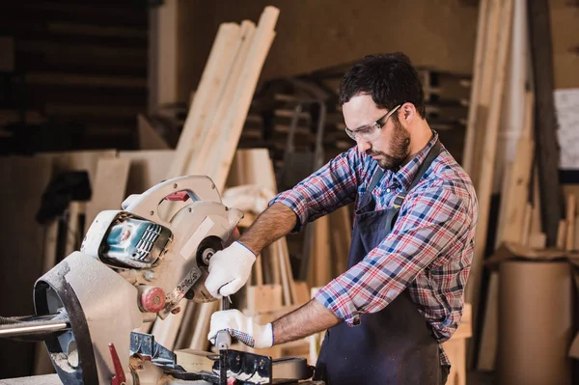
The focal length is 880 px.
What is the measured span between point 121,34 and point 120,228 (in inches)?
265

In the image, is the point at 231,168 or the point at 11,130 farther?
the point at 11,130

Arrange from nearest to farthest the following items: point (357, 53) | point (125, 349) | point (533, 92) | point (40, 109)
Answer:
point (125, 349)
point (533, 92)
point (357, 53)
point (40, 109)

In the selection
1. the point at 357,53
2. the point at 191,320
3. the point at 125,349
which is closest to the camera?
the point at 125,349

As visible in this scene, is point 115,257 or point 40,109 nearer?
point 115,257

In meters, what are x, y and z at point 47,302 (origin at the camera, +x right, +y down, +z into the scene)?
(-0.56, 0.26, 2.05)

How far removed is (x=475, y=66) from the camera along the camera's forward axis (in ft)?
17.8

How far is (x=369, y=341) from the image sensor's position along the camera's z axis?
2.26 meters

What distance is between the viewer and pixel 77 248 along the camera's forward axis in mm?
5227

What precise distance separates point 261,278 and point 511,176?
1821 mm

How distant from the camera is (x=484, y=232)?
5.25 m

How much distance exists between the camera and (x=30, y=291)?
5508mm

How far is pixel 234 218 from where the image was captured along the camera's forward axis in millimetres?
2293

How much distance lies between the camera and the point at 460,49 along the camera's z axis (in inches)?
238

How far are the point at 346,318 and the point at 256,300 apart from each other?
1.84m

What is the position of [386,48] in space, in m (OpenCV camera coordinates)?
(0.71, -1.05, 6.38)

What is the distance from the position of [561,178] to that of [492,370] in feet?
4.03

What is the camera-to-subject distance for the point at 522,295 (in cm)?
475

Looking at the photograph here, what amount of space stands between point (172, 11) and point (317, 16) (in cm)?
195

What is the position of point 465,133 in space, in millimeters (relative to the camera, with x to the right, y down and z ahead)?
(1212, -405, 6035)

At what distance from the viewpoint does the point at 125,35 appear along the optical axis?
8453 millimetres

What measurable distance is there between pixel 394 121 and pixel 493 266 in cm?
304

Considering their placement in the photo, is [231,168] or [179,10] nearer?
[231,168]
